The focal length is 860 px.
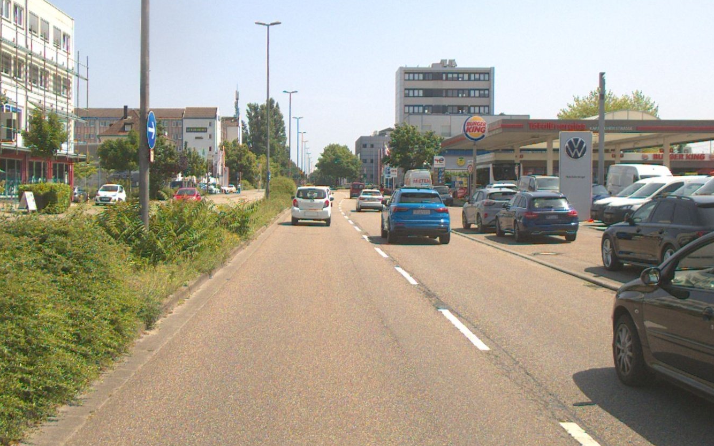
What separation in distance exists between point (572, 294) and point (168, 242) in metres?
6.58

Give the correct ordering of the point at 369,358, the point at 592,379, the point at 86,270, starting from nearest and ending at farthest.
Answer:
the point at 86,270
the point at 592,379
the point at 369,358

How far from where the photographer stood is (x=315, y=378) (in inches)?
289

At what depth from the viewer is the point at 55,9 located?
210ft

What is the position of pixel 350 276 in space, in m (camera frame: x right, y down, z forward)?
(-0.11, 0.93, 15.74)

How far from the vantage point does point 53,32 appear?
209 feet

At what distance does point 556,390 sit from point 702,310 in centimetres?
141

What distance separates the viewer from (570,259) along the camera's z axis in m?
20.3

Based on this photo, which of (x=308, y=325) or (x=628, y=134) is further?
(x=628, y=134)

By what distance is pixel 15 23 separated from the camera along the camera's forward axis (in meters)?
56.3

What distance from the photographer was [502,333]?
9.91 meters

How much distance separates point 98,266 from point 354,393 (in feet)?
7.36

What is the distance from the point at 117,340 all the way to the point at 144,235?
670 cm

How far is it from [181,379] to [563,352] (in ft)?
13.2

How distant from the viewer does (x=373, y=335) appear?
31.2 ft

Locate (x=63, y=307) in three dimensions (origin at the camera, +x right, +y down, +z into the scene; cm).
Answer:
(-199, 54, 580)

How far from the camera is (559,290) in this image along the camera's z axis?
1464cm

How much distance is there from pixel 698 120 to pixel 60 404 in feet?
206

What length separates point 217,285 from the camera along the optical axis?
13.9 m

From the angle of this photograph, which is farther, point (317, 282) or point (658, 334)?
point (317, 282)

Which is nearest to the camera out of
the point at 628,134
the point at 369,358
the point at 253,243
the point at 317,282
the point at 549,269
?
the point at 369,358

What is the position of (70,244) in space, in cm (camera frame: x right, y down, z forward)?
(-220, 16, 654)
